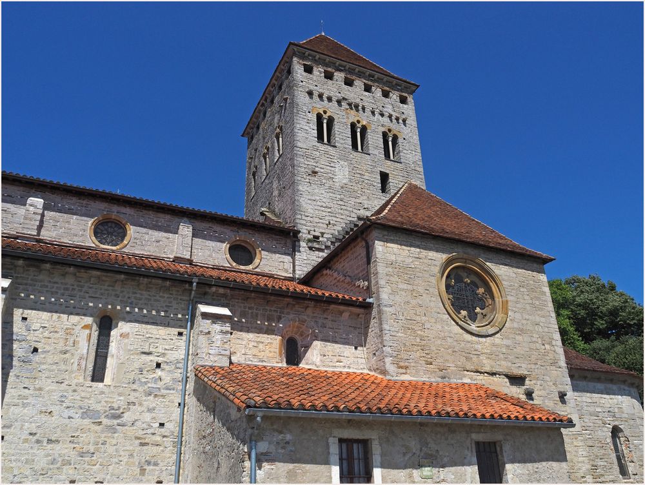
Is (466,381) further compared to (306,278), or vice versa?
(306,278)

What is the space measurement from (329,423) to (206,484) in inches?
102

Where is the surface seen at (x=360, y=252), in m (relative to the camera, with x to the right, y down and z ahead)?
(1.05, 0.29, 14.19)

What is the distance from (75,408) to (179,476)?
251 cm

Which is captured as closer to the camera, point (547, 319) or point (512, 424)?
point (512, 424)

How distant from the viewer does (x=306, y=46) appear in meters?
23.0

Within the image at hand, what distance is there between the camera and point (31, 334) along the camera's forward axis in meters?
10.4

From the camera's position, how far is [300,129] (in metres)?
20.5

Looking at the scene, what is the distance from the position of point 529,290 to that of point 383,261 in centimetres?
481

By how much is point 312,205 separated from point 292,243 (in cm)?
199

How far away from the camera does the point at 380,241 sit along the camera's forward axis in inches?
531

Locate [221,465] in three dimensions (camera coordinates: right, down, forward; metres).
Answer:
(-1.80, 3.97, 9.08)

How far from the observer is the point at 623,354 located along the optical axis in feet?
84.2

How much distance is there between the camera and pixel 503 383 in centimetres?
1299

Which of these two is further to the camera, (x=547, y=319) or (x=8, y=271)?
(x=547, y=319)

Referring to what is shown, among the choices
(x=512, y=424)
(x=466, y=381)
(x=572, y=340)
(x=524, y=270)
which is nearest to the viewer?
(x=512, y=424)

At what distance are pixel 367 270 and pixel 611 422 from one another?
342 inches

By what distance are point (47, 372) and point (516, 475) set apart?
9643mm

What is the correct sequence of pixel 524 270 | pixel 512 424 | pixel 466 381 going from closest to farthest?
pixel 512 424 → pixel 466 381 → pixel 524 270

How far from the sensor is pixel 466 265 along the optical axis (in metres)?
14.4

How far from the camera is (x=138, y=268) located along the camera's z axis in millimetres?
11414

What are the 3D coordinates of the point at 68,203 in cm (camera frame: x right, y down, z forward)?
(-743, -113, 1491)

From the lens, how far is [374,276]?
518 inches
